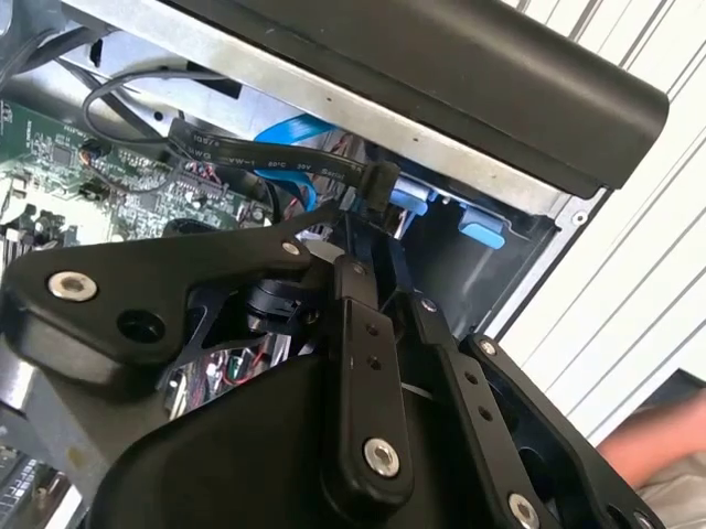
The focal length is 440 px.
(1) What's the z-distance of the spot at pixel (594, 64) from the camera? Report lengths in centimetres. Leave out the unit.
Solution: 12.8
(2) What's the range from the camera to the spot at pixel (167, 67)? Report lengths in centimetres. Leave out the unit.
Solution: 18.7
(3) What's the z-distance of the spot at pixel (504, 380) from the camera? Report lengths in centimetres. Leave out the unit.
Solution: 11.3
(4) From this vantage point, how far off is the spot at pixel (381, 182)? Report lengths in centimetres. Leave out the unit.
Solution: 12.7
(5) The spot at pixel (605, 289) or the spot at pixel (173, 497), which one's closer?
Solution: spot at pixel (173, 497)
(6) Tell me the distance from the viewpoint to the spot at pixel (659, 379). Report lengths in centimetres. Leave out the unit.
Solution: 40.3
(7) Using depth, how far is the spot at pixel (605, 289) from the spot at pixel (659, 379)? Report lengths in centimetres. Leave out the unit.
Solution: 13.0
